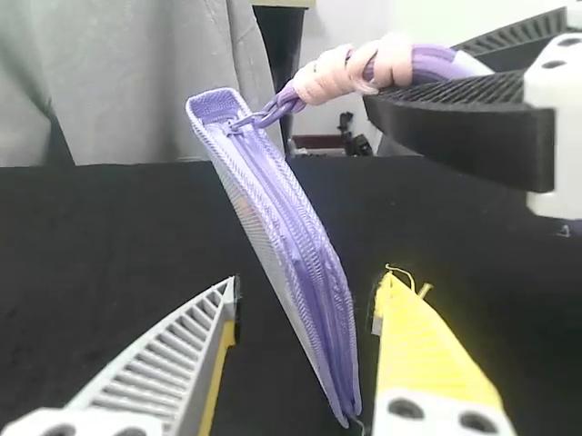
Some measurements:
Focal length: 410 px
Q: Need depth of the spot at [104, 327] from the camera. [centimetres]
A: 34.9 centimetres
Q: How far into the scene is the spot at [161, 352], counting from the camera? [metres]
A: 0.098 metres
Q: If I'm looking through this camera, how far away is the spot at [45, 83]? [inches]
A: 23.6 inches
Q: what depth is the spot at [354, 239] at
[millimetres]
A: 455 millimetres
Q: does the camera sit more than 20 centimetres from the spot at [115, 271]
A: Yep
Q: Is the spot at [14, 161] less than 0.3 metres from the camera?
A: Nope
